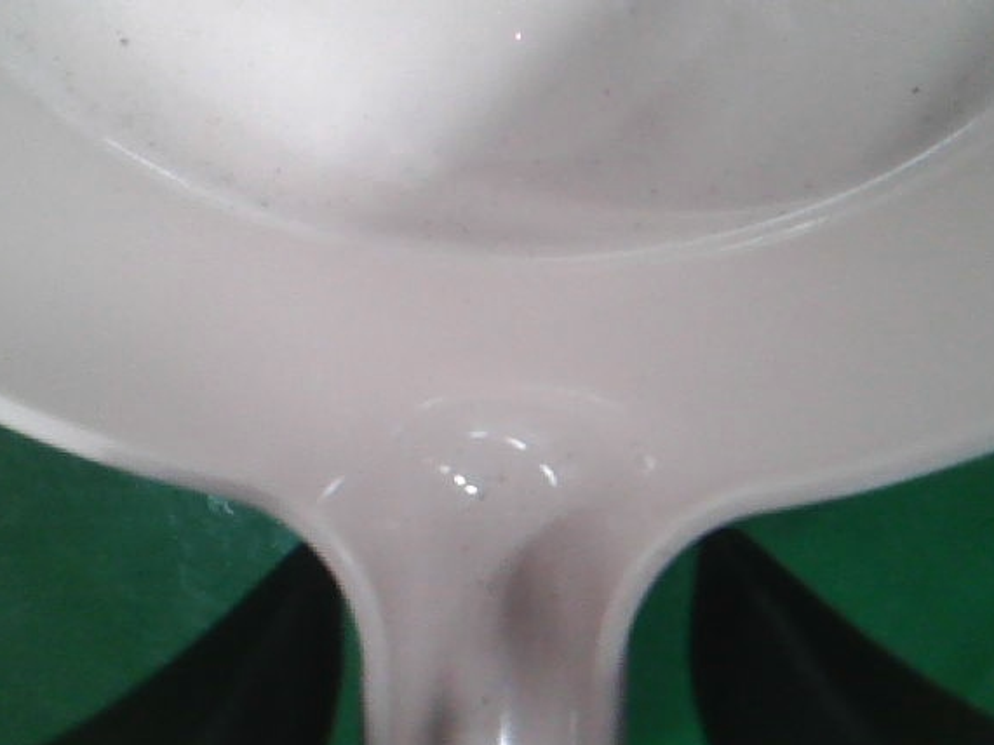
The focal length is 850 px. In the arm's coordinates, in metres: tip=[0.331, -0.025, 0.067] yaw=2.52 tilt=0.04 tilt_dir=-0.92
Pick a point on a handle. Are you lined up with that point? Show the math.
Handle: pixel (488, 695)
Where the gripper would land: (521, 594)
Gap right in the picture ≈ -0.002 m
Gap up in the picture ≈ 0.005 m, after correcting for the viewing angle (in raw pixels, the point is below the landing spot)
Picture right, in the arm's axes = (cos(yaw), sin(yaw)) = (cos(2.52), sin(2.52)) = (-0.813, 0.582)
Picture up, in the arm's axes = (-sin(yaw), cos(yaw)) = (-0.582, -0.813)
Move = gap right × picture right + gap up × picture up = -0.002 × (-0.813, 0.582) + 0.005 × (-0.582, -0.813) = (-0.001, -0.005) m
Target = tip + move = (0.331, -0.025) + (-0.001, -0.005) = (0.330, -0.030) m
Length of the move = √((-0.001)² + (-0.005)²) = 0.005 m
Lined up (within 0.02 m)? 0.005 < 0.02, so yes
